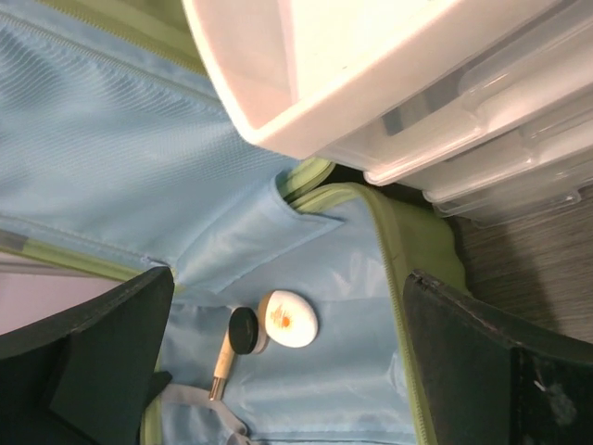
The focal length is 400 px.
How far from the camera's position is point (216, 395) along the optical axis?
521 mm

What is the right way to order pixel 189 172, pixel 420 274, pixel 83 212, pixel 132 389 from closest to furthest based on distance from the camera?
1. pixel 132 389
2. pixel 420 274
3. pixel 189 172
4. pixel 83 212

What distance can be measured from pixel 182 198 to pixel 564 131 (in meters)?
0.304

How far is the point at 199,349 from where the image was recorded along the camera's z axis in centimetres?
54.8

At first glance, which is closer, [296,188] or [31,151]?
[296,188]

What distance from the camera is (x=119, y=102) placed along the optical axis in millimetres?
287

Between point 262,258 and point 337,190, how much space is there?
148mm

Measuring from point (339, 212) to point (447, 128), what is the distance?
0.130 metres

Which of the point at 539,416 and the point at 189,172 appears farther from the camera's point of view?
the point at 189,172

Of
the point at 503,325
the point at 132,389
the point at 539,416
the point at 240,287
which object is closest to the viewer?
the point at 539,416

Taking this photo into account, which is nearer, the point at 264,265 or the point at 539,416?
the point at 539,416

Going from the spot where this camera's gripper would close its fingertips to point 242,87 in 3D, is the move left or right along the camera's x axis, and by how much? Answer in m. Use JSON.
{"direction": "left", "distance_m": 0.022}

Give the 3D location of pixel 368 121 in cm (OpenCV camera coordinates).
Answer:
(3.1, -4.4, 17.6)

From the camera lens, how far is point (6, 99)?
0.959ft

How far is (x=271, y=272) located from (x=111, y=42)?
279 mm

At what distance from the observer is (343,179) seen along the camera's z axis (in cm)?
29.6

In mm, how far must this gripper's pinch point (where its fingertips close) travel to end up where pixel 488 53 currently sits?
121

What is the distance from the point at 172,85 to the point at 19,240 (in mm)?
361

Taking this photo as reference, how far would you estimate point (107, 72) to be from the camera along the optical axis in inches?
10.25

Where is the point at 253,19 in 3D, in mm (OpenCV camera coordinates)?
(-23, -108, 212)

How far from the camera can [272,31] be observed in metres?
0.217

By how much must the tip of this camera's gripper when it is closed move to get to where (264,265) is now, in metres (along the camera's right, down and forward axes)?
(-0.030, 0.026, 0.279)

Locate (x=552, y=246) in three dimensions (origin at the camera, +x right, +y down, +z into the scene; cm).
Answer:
(18.2, 1.7, 28.5)

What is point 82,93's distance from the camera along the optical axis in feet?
0.924

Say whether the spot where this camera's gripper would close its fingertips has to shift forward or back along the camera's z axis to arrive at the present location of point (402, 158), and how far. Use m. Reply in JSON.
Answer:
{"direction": "forward", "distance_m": 0.083}

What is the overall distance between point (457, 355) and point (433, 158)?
14.1 centimetres

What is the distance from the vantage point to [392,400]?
13.53 inches
